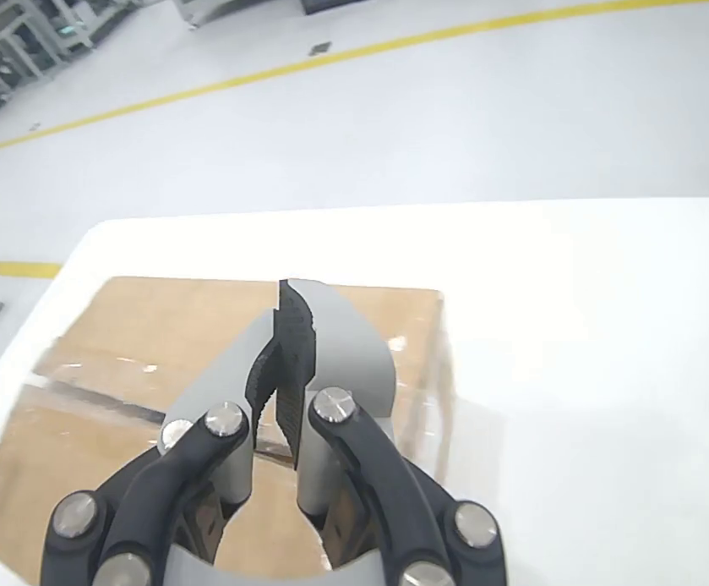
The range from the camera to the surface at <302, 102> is 199 cm.
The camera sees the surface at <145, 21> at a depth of 376 cm.
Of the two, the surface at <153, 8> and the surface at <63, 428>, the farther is the surface at <153, 8>.
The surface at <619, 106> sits 144 cm from the camera.
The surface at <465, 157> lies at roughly 148 cm from the camera.
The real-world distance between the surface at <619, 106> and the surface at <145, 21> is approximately 429 cm.
